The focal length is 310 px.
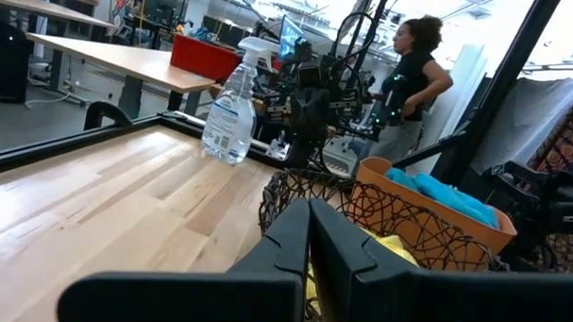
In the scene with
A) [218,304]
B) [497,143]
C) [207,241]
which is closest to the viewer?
[218,304]

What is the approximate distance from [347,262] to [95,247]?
1.145ft

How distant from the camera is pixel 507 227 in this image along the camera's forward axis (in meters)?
0.509

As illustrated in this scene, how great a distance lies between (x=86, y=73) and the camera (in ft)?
11.599

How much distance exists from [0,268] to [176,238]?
16.5 cm

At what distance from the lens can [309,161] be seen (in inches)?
29.74

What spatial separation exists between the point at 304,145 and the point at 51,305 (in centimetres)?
56.9

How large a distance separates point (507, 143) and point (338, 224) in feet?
12.147

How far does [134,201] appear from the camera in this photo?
42.9 centimetres

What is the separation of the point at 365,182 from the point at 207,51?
1717 millimetres

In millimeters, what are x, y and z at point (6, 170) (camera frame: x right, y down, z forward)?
(-368, 12, 393)

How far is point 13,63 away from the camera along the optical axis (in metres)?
2.547

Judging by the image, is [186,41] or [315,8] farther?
[315,8]

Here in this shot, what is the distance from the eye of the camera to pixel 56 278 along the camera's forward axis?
0.277 meters

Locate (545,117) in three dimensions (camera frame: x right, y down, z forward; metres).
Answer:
(2.290, -0.384, 2.697)

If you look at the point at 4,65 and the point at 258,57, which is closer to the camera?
the point at 258,57

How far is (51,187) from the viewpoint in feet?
1.287

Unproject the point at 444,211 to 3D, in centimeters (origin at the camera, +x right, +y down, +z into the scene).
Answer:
(25.5, 8.1, 49.4)

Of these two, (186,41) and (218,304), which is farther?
(186,41)

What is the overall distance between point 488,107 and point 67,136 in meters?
0.864

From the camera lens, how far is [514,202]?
2.458ft

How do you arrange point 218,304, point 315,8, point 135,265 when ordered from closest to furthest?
point 218,304, point 135,265, point 315,8

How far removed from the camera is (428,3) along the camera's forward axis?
4446mm
